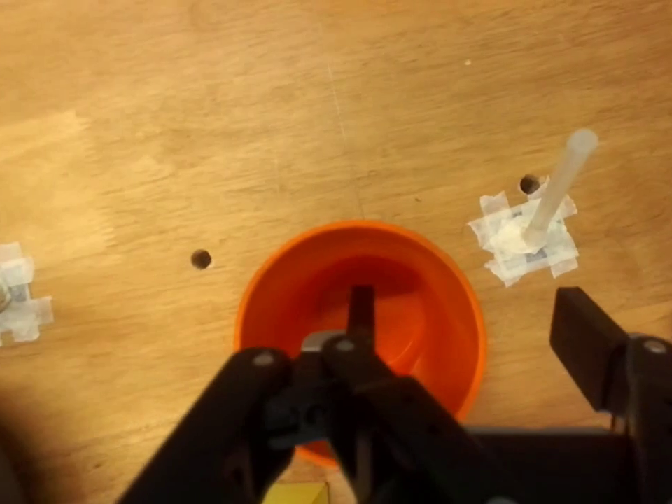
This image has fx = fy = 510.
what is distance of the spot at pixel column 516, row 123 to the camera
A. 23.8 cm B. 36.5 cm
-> A.
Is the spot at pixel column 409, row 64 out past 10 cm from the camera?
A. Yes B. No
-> A.
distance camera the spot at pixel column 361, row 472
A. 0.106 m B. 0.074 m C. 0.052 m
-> A.
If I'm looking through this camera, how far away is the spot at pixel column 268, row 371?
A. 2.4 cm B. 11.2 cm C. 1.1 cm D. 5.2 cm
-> B.
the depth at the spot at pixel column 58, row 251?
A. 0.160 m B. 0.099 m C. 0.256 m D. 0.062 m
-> C.
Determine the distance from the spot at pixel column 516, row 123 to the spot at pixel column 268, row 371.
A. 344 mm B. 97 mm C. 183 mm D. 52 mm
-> C.
